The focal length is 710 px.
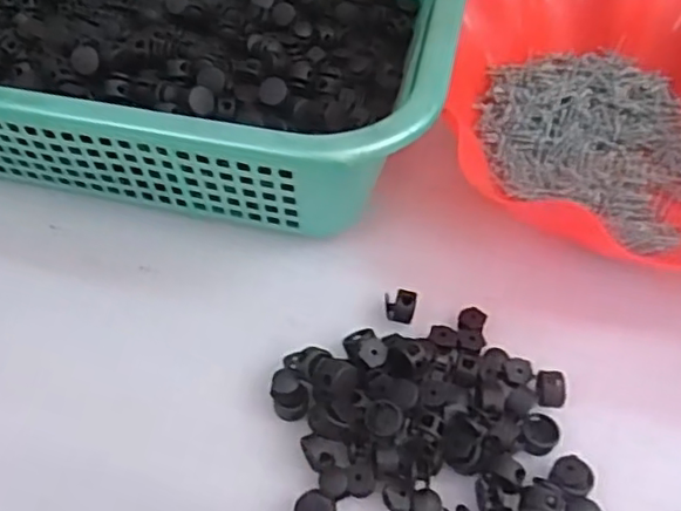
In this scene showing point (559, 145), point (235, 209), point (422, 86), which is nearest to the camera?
point (422, 86)

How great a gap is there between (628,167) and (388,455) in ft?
0.768

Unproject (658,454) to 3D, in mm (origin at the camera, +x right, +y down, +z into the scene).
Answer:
(140, 89, 339)

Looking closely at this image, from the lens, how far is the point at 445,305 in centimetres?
37.7

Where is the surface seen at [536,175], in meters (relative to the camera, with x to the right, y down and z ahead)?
(0.111, -0.047, 0.427)

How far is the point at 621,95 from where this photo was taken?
45.8 centimetres

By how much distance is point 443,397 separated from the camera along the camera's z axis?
1.121ft

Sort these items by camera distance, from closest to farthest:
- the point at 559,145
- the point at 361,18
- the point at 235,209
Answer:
the point at 235,209
the point at 559,145
the point at 361,18

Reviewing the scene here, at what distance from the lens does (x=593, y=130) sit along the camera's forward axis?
1.462ft

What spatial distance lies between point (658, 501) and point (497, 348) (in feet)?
0.298

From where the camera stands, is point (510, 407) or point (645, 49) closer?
point (510, 407)

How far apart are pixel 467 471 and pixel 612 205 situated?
0.182 meters

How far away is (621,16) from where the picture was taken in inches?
18.36

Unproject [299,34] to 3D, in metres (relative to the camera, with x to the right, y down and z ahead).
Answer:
(-0.028, -0.146, 0.467)

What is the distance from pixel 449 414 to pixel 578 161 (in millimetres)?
183

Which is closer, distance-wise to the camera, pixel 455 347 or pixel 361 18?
pixel 455 347

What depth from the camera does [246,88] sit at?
0.407 m

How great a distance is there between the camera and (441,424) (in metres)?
0.329

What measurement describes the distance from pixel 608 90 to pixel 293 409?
0.283 meters

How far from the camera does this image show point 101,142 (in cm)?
35.5

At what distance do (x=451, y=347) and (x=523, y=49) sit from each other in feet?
0.706

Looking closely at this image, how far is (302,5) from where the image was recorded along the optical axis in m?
0.501

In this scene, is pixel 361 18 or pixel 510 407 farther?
pixel 361 18
